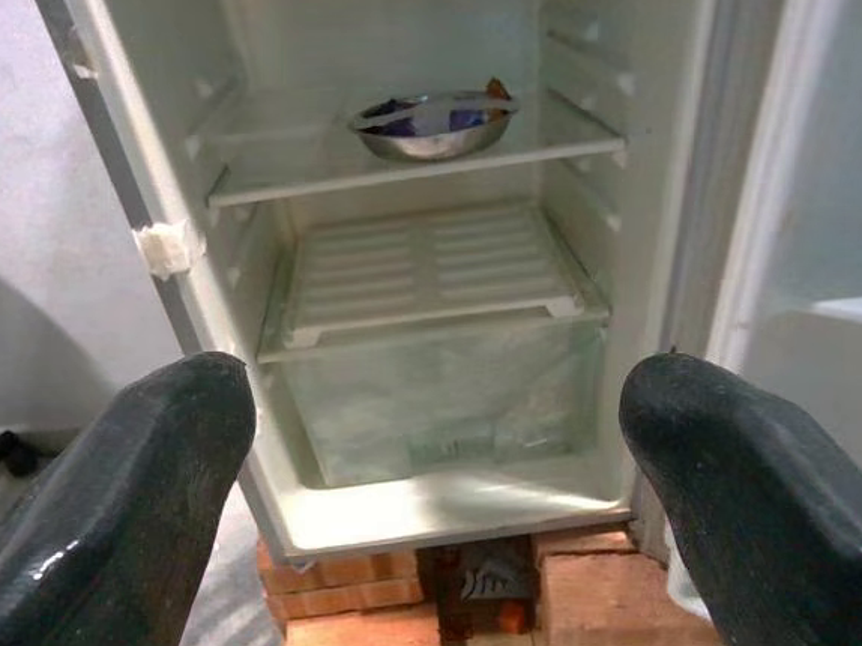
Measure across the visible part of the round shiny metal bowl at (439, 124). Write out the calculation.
Physical size: about 14.6 cm
Opposite edges: (360, 140), (516, 110)
Apparent size = sqrt((516 - 360)^2 + (140 - 110)^2) = 159 px
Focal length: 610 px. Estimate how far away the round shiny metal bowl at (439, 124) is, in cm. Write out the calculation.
Depth = focal length * physical size / apparent size = 610 * 14.6 / 159 = 56.0 cm
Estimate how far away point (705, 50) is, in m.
0.415
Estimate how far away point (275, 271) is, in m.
0.775
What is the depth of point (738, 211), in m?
0.377
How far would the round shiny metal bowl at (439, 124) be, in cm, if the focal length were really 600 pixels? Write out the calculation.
Depth = focal length * physical size / apparent size = 600 * 14.6 / 159 = 55.1 cm
